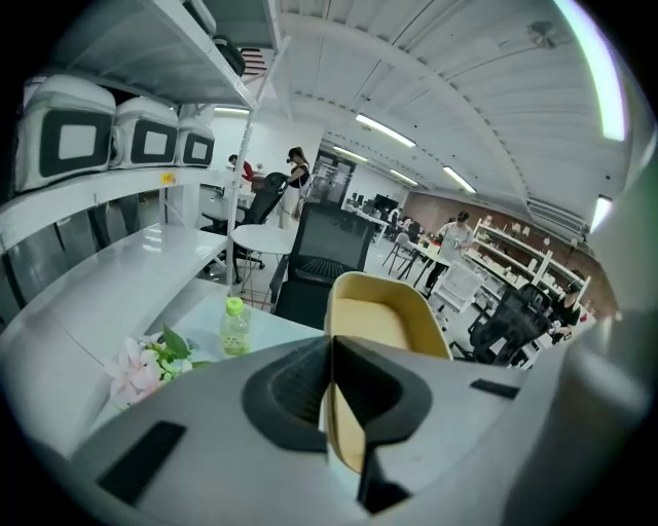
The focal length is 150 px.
How far back from the lens is the point at x=449, y=233, in metres? Answer in a sentence.
The distance between the lens and the point at x=449, y=233 is 2.2 meters.
Estimate the real-world distance between the point at x=449, y=233 and the point at x=294, y=210. Report lengths in metres. Answer in a sentence.
The actual distance between the point at x=449, y=233 and the point at x=294, y=210 is close to 2.6 meters.
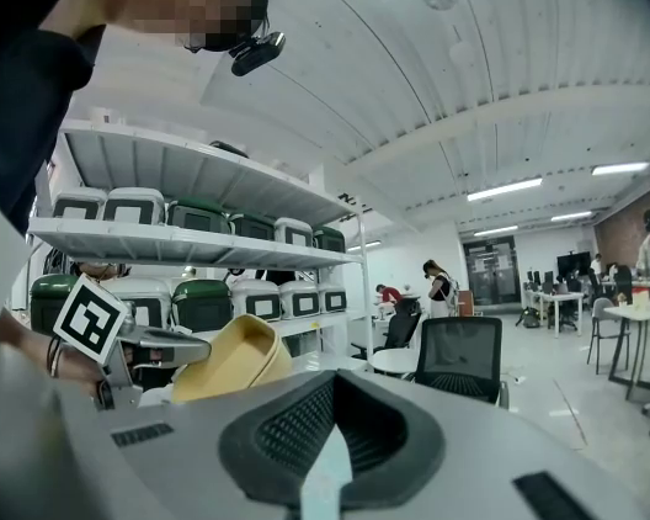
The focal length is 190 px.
How far back from the lens is the point at x=346, y=142, in metres? Answer in a sentence.
The distance between the lens and the point at x=346, y=142 is 2.0 meters.
Estimate the real-world distance between the point at x=261, y=366 and the container at x=232, y=357. Report lengths in metres. Answer in a sentence.
The actual distance between the point at x=261, y=366 and the container at x=232, y=357 is close to 0.1 meters.
